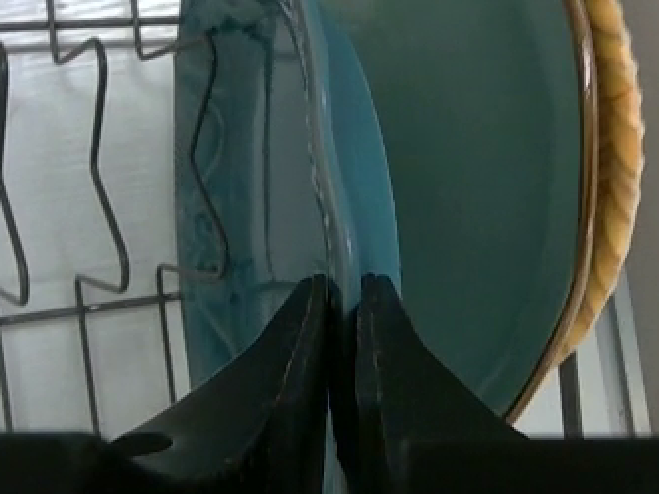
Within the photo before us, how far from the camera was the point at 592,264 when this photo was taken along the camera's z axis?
0.659 feet

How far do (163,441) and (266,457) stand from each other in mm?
12

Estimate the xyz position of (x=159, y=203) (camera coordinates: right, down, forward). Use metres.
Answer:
(-0.071, -0.019, 0.335)

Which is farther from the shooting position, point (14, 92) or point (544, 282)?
point (14, 92)

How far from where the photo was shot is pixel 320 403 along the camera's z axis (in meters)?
0.09

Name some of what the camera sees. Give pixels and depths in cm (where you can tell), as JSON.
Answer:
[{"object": "pale aqua plate", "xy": [451, 90]}, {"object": "orange plate", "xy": [624, 108], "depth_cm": 18.7}]

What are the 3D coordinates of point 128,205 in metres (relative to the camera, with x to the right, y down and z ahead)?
(-0.083, -0.018, 0.331)

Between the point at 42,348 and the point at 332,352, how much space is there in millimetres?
253

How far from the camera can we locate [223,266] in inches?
8.71

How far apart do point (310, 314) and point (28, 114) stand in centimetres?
23.8

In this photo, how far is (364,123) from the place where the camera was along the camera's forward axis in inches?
5.68

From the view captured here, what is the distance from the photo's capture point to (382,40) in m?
0.21

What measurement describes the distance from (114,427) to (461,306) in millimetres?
195

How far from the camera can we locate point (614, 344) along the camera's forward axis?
1.390 ft

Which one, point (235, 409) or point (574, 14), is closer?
point (235, 409)

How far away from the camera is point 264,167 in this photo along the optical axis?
19.9 centimetres

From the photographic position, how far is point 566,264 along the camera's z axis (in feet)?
0.57

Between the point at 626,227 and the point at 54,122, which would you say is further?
the point at 54,122
